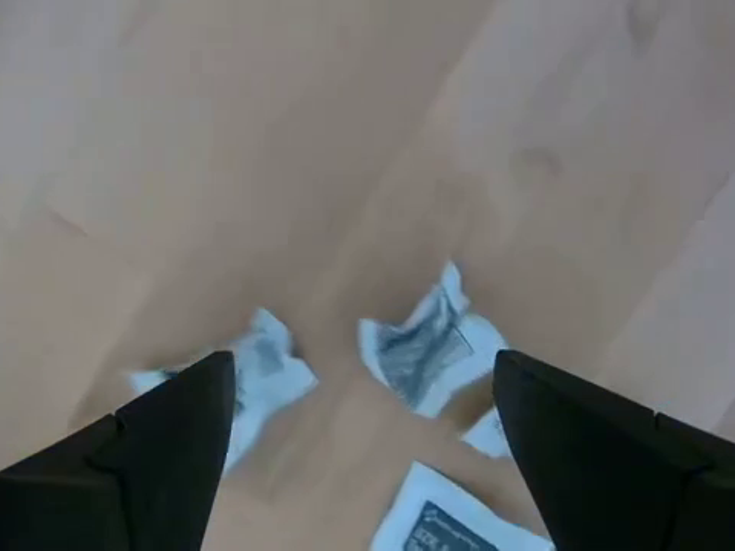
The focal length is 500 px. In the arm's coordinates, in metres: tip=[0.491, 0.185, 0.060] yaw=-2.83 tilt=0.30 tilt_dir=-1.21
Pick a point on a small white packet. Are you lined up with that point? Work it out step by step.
Small white packet: pixel (437, 521)
Where the gripper would land: (350, 329)
Gap right in the image ≈ 0.029 m
Gap up in the image ≈ -0.065 m
Image right, in the arm's axes = (cos(yaw), sin(yaw)) = (cos(-2.83), sin(-2.83)) = (-0.952, -0.307)
Image up, in the arm's axes = (-sin(yaw), cos(yaw)) = (0.307, -0.952)
Move = gap right · image right + gap up · image up = 0.029 · (-0.952, -0.307) + (-0.065) · (0.307, -0.952) = (-0.048, 0.053) m
New position = tip + move = (0.491, 0.185) + (-0.048, 0.053) = (0.443, 0.238) m
Length of the move = √((-0.048)² + 0.053²) = 0.072 m
Lined up (within 0.02 m)? 0.072 ≥ 0.02, so no
